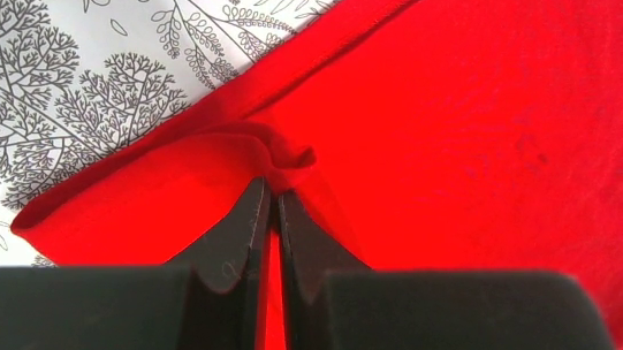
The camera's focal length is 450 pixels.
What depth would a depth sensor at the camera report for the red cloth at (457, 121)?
7.8 inches from the camera.
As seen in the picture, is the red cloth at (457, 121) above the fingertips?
Yes.
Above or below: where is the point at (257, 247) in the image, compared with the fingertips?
In the image, the point at (257, 247) is below the fingertips.
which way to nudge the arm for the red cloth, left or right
Going by the photo, right.
